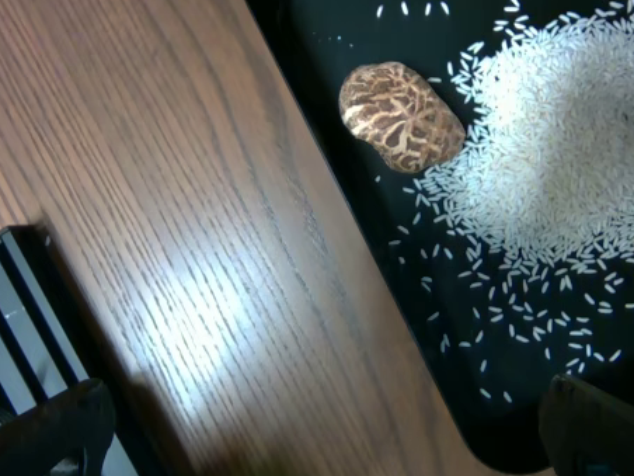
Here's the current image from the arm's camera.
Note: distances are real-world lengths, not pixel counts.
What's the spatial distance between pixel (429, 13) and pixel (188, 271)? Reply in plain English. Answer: The actual distance between pixel (429, 13) and pixel (188, 271) is close to 187 mm.
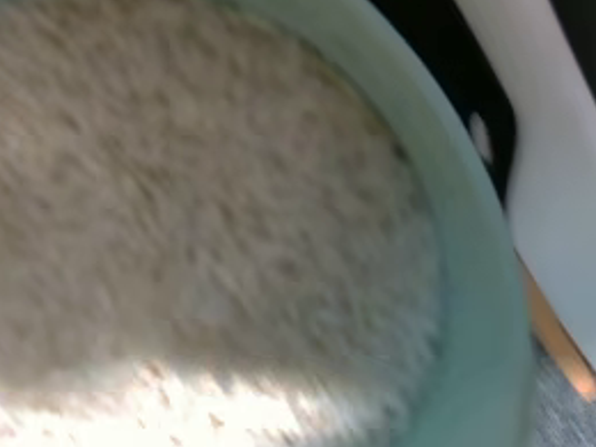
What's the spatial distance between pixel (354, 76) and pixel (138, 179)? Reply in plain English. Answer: The actual distance between pixel (354, 76) and pixel (138, 179) is close to 37 mm.
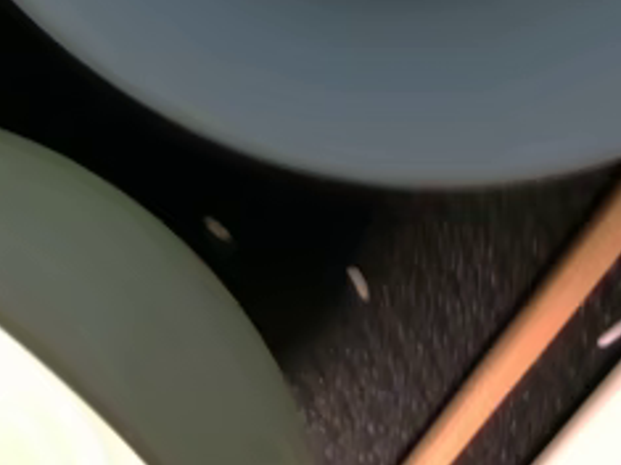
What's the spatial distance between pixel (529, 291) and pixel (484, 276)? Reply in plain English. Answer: The actual distance between pixel (529, 291) and pixel (484, 276) is close to 9 mm.
